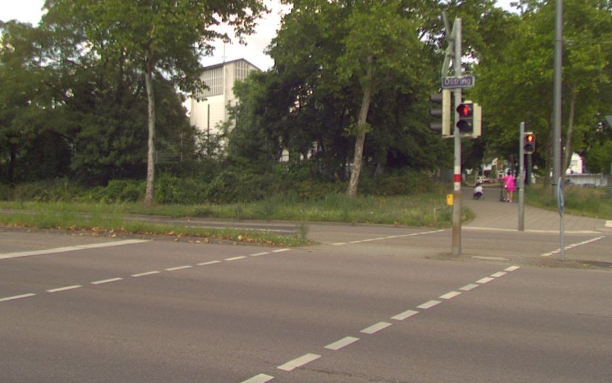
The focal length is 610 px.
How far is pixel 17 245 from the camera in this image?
1215 centimetres

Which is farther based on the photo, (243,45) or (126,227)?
(243,45)

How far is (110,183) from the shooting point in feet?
104

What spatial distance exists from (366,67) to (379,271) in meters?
13.7

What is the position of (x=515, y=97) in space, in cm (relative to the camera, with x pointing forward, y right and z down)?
(3621, 1177, -522)

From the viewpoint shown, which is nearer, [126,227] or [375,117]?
[126,227]

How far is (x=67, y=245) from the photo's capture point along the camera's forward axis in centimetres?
1229

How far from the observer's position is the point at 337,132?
35098 mm

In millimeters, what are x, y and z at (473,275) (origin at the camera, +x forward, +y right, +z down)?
(9444, 2450, 1202)

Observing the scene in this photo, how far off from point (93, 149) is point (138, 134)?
246cm

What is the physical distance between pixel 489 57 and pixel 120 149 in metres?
16.9

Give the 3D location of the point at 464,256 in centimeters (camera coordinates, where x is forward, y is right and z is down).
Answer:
(1176, 289, 116)

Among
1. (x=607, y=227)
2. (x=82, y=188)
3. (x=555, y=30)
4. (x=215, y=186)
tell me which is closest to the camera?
(x=607, y=227)

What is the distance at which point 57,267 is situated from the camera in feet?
30.5

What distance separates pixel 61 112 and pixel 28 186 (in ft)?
22.0

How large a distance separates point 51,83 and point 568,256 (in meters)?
25.8

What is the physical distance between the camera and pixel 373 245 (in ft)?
46.0

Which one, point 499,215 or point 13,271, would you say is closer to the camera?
point 13,271

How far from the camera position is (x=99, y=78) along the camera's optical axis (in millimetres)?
28374

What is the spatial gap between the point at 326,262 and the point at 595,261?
16.0ft

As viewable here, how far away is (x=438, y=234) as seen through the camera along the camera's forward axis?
1782cm

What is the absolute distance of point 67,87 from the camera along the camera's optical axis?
31.8 metres

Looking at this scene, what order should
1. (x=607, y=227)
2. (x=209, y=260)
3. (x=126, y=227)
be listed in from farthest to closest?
1. (x=607, y=227)
2. (x=126, y=227)
3. (x=209, y=260)
